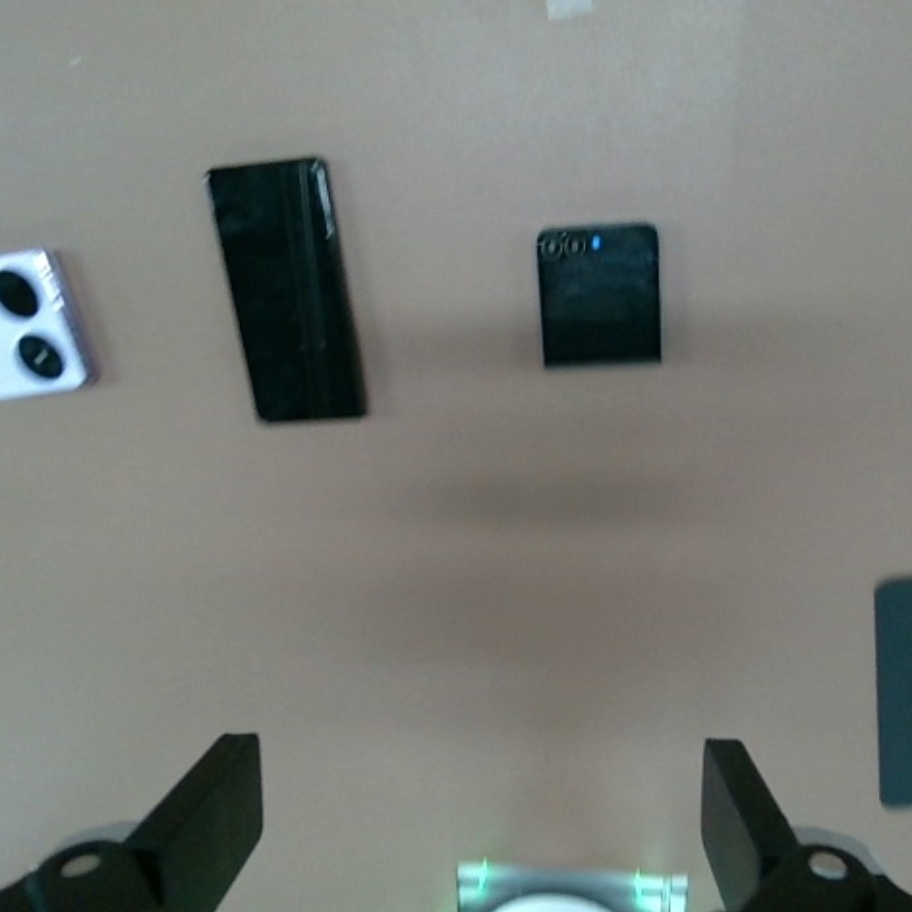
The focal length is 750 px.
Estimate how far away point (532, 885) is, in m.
0.636
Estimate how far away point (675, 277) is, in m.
0.441
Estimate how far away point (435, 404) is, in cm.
48.0
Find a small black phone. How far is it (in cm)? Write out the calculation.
Position in the image: (596, 269)
Edge pixels: (596, 226), (602, 361)
Apparent span = √((602 - 596)² + (361 - 226)²) = 135 px
Actual span ≈ 7.9 cm
Depth = focal length × actual span / apparent span = 750 × 7.9 / 135 = 43.9 cm
